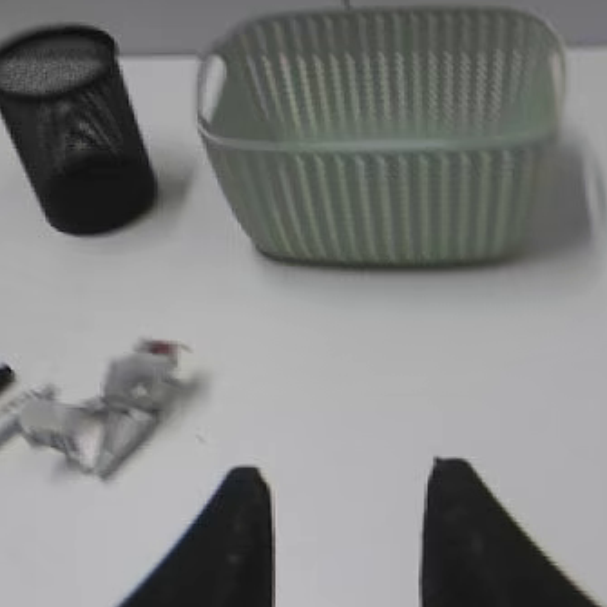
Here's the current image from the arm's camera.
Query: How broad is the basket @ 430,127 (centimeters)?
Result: 18.5 centimeters
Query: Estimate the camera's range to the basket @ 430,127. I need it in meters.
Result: 0.607 meters
